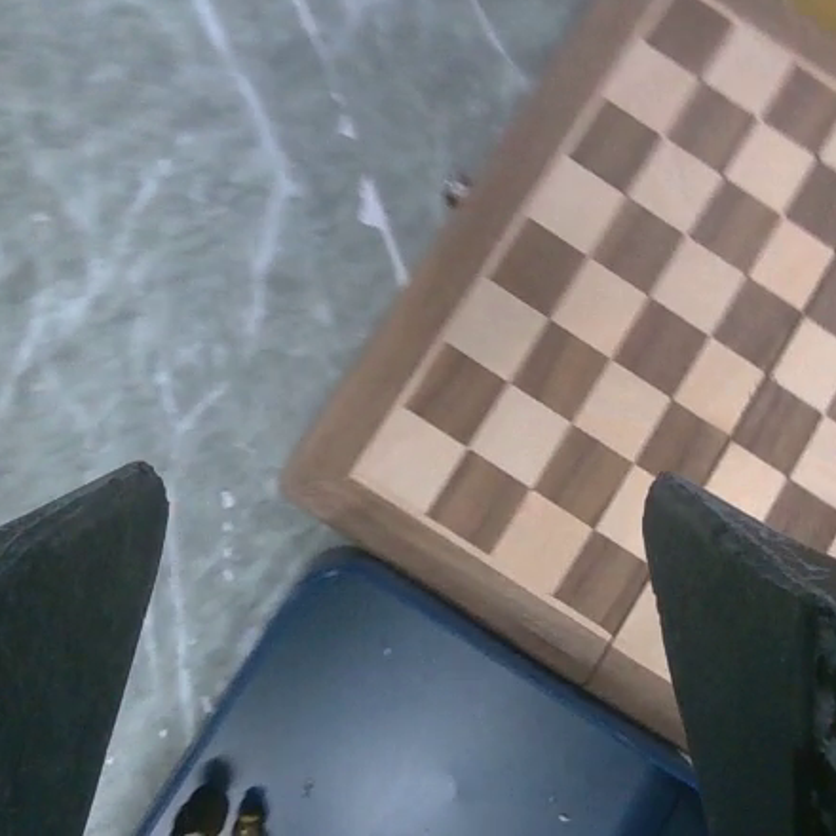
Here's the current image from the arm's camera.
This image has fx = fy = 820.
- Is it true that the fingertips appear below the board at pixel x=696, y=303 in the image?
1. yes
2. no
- 1. yes
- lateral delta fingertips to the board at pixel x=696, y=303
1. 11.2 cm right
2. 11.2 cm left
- 1. 11.2 cm right
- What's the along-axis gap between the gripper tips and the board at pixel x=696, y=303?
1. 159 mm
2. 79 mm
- 1. 159 mm
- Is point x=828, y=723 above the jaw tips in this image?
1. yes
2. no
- 2. no
